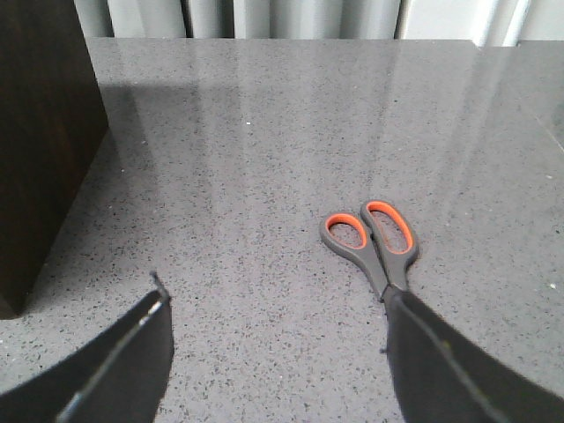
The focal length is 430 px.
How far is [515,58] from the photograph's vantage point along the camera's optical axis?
0.641 metres

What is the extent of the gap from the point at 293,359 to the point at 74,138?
278mm

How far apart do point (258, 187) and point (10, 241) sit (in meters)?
0.207

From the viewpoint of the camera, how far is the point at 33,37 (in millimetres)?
323

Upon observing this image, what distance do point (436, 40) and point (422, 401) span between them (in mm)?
696

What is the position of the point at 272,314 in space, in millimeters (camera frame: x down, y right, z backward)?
(82, -9, -316)

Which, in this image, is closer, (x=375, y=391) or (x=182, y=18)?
(x=375, y=391)

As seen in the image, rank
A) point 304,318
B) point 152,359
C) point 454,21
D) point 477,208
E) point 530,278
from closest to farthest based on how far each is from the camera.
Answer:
1. point 152,359
2. point 304,318
3. point 530,278
4. point 477,208
5. point 454,21

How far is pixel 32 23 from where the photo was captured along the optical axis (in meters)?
0.322

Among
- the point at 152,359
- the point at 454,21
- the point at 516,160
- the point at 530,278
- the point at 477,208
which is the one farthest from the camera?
the point at 454,21

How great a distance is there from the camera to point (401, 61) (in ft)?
2.068

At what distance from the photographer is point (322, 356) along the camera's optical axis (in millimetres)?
292

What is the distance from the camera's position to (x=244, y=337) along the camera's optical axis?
0.989ft

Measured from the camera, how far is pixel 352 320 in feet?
1.028

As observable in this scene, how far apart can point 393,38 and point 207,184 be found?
44.8 centimetres

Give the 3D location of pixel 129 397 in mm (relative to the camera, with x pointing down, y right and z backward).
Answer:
(39, -31, -86)

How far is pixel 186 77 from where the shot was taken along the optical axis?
58.5cm

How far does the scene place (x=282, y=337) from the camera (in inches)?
11.87

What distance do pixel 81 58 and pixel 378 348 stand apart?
0.367m

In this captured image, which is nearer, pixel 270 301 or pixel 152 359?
pixel 152 359

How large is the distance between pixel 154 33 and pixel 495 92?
0.504 m

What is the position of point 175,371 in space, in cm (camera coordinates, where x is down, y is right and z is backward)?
(11.0, -7.1, -28.3)
